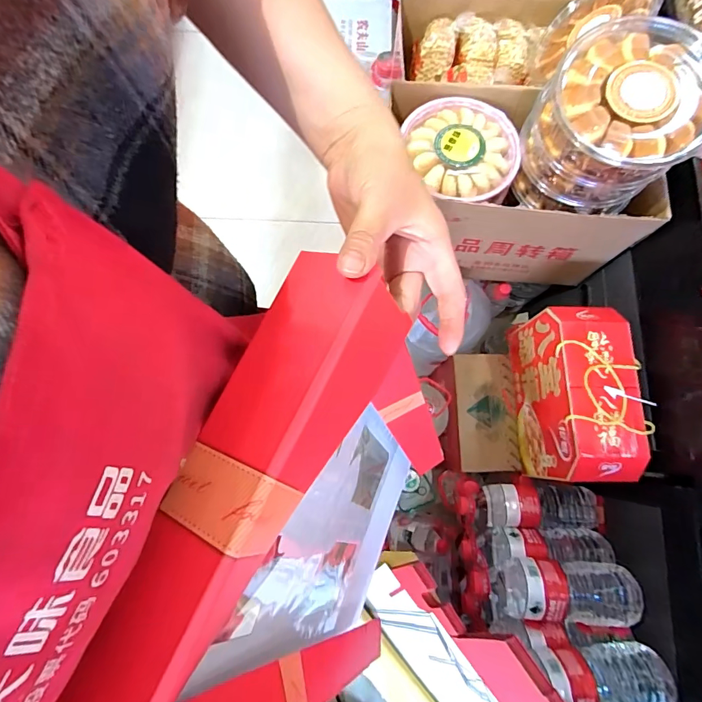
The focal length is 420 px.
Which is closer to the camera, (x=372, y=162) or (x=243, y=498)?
(x=243, y=498)

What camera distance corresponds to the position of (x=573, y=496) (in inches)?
37.91

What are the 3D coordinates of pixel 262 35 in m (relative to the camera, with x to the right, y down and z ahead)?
(-0.051, -0.183, 0.244)

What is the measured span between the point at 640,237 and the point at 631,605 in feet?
2.289

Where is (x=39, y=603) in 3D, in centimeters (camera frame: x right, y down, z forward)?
(-9.3, 7.6, 12.6)

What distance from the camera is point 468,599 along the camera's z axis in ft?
2.952

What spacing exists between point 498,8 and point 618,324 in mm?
766

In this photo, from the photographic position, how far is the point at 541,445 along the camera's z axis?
908mm

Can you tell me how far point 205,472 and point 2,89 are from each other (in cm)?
16.4

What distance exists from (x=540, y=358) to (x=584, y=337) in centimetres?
10.3

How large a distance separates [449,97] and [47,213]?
0.909 metres

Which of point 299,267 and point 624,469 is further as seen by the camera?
point 624,469

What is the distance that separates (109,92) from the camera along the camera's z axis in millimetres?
165

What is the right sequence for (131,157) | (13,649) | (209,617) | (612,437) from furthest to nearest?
(612,437), (209,617), (131,157), (13,649)

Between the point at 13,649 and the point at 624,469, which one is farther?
the point at 624,469

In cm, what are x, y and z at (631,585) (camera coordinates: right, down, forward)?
(53.2, 44.4, 79.8)

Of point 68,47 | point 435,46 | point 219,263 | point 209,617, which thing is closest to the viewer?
point 68,47

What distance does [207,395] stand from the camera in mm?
229

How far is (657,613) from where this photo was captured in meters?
0.790

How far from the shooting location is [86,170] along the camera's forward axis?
0.499 feet

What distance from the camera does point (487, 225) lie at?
832 mm

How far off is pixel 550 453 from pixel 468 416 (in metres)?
0.209

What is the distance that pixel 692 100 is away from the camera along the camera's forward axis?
608 millimetres
